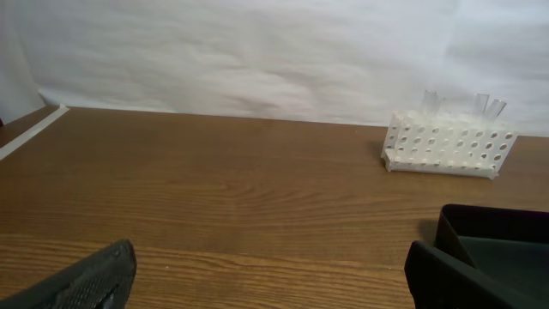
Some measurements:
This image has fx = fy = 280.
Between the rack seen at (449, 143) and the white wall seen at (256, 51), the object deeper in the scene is the white wall.
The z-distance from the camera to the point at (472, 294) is 6 cm.
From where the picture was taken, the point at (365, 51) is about 55 cm away.
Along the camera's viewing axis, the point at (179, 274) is 28 cm out.
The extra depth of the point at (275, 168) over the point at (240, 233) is 12 cm.
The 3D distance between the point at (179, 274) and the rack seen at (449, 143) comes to 43 cm.
